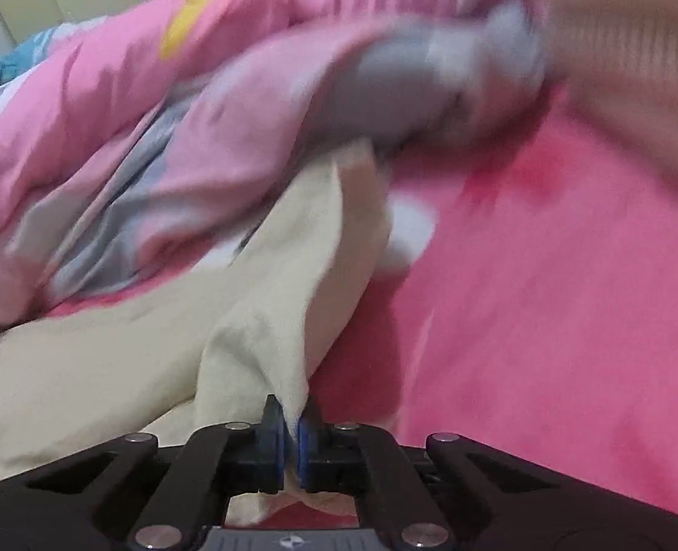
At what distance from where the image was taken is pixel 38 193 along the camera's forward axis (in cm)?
42.7

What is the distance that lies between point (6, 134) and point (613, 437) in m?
0.58

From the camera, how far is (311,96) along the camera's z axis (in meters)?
0.36

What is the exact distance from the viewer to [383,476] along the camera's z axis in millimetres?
77

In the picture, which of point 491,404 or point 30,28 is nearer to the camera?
point 491,404

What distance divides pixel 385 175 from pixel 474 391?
26.9cm

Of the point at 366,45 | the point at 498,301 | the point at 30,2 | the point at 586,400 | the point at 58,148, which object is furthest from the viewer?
the point at 30,2

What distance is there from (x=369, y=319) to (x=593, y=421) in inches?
6.10

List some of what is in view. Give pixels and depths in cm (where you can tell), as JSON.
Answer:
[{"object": "quilt", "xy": [187, 122], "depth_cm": 42.4}, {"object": "trousers", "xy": [272, 299]}]

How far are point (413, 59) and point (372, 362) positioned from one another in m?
0.24

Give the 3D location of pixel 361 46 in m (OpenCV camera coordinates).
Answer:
(0.022, -0.188, 0.343)

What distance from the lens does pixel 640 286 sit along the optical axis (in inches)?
9.11

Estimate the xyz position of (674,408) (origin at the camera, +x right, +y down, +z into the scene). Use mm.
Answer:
(160, 59, 165)

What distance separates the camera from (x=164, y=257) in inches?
18.18

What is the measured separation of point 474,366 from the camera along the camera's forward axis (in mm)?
233

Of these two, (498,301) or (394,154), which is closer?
(498,301)

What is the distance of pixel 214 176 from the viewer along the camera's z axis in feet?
1.36

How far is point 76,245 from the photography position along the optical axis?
1.505ft
